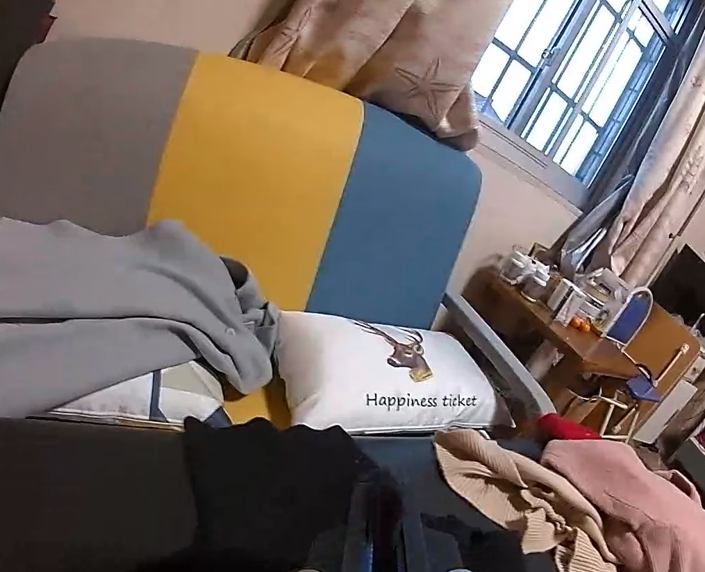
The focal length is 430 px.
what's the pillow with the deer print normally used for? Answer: resting or leaning on
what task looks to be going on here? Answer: It looks like clothes lying on a sofa are being picked up or tidied.
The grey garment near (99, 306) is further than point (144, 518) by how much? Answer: Approximately 265 mm
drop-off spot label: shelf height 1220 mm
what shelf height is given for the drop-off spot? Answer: The shelf height given is 1220 mm.
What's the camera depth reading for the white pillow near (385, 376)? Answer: Approximately 783 mm
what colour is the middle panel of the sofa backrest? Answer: The middle panel is yellow.
